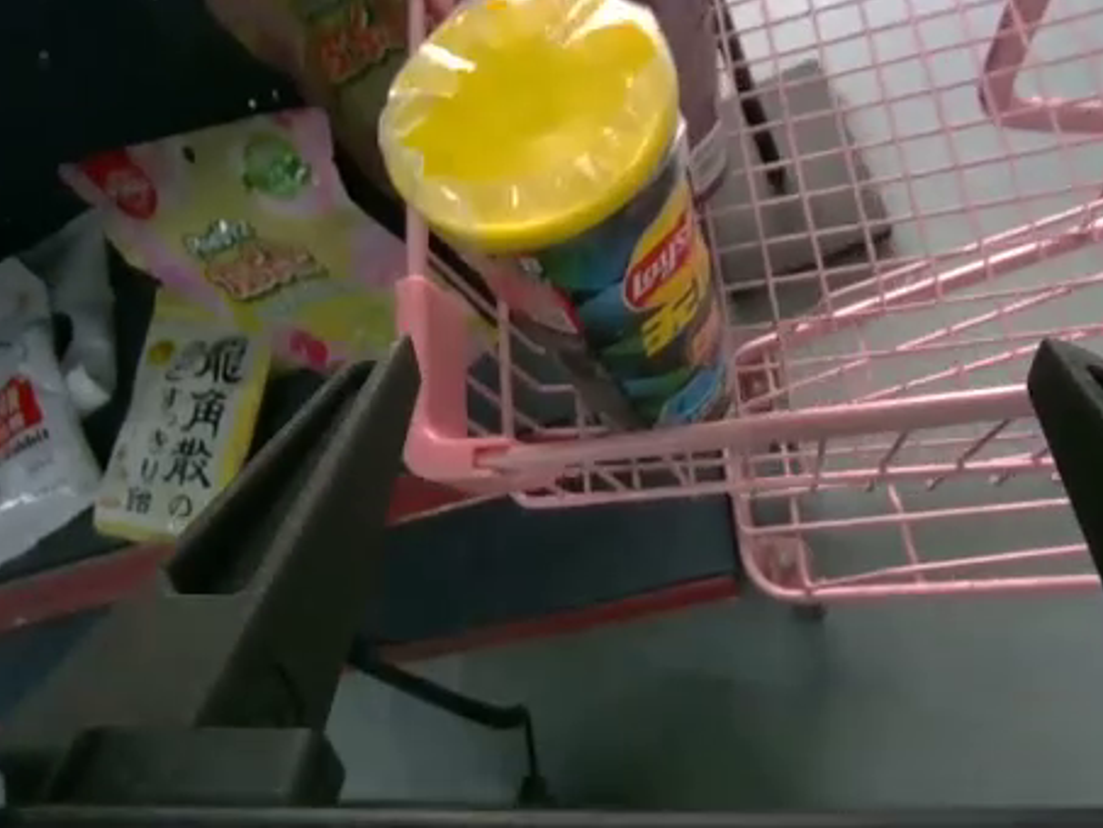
| the yellow lid at (529,120) measured width (inches) | 2.7 |
| distance camera to the yellow lid at (529,120) (inches) | 7.0 |
